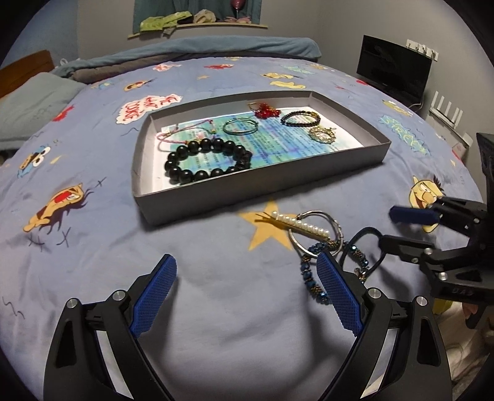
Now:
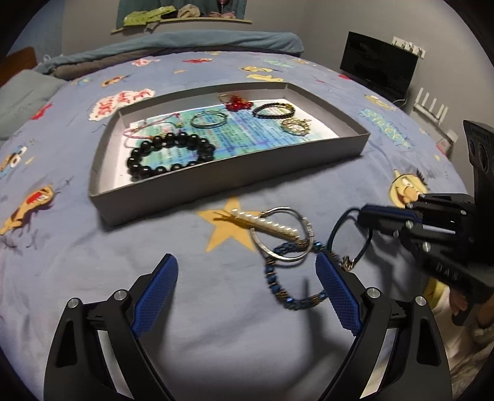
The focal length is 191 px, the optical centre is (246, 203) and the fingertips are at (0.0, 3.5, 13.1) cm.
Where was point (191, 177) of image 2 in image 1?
[233, 182]
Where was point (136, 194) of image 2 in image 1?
[180, 196]
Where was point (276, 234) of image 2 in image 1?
[310, 235]
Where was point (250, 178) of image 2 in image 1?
[285, 184]
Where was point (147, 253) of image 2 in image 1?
[193, 252]
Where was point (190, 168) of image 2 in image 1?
[233, 174]
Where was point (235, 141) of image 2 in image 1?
[268, 148]
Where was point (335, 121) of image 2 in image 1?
[358, 129]
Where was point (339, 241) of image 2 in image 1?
[364, 242]
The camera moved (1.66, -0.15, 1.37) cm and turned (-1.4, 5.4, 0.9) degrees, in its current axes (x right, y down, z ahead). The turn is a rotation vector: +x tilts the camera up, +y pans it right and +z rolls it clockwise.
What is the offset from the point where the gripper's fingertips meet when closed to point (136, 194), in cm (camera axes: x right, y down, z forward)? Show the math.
Same point in image 1: (180, 196)
Lens distortion: too large to triangulate
Depth ≈ 11.5 cm
Right of the camera ≈ -7.6 cm
Down from the camera ≈ -0.6 cm
From the fingertips = (right, down, depth) - fingertips = (-7.6, -0.6, 11.5) - (0.0, 3.5, 13.1) = (-7.6, -4.1, -1.6) cm
Between the fingers? no
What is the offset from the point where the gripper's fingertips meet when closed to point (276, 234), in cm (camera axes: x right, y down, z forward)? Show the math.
Same point in image 1: (310, 235)
Lens distortion: too large to triangulate
Depth ≈ 14.4 cm
Right of the camera = (x - centre x) · depth / focal length = (276 - 246) · 14.4 / 191 = 2.3 cm
Down from the camera = (y - centre y) · depth / focal length = (234 - 203) · 14.4 / 191 = 2.3 cm
From the fingertips = (right, down, depth) - fingertips = (2.3, 2.3, 14.4) - (0.0, 3.5, 13.1) = (2.3, -1.2, 1.3) cm
Between the fingers? no
